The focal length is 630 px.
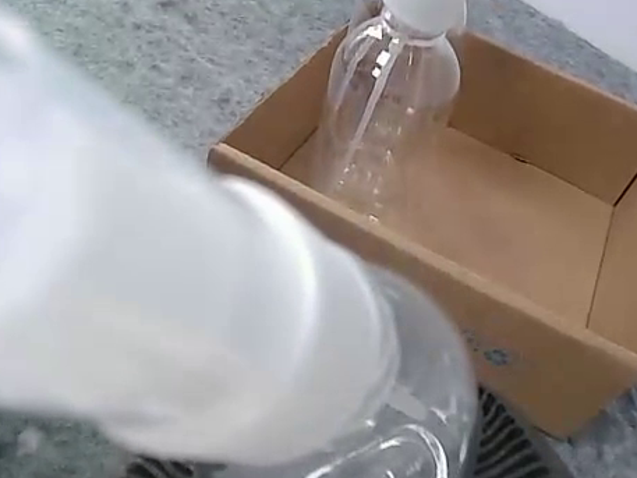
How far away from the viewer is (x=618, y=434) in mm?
228

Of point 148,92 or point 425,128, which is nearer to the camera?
point 425,128

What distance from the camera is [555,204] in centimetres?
31.2

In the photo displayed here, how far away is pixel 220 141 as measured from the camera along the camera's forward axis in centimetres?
21.8

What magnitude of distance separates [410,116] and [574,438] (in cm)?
13.3

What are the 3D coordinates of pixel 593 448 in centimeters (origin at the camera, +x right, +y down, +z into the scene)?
(10.1, 7.7, 22.3)

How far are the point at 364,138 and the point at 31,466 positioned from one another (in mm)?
142

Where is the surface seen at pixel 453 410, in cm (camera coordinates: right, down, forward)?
(2.3, 3.0, 10.7)

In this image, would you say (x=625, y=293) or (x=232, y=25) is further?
(x=232, y=25)

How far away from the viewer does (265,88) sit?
331mm

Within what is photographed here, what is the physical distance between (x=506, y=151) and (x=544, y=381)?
0.162 metres

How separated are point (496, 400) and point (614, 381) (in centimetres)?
9.7

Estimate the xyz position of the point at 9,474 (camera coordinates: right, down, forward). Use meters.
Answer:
(-0.087, 0.067, 0.184)

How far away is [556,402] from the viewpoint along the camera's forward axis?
20.6cm

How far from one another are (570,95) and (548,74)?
0.015 m

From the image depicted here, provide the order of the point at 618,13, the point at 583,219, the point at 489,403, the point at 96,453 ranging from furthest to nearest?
1. the point at 618,13
2. the point at 583,219
3. the point at 96,453
4. the point at 489,403

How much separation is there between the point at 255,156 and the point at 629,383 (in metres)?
0.157

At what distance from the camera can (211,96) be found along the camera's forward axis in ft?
1.041

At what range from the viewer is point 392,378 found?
103 mm

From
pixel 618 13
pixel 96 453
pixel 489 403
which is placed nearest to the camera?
pixel 489 403

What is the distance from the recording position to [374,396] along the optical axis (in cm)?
10.1

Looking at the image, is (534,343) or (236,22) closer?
(534,343)

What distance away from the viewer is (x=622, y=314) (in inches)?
8.99
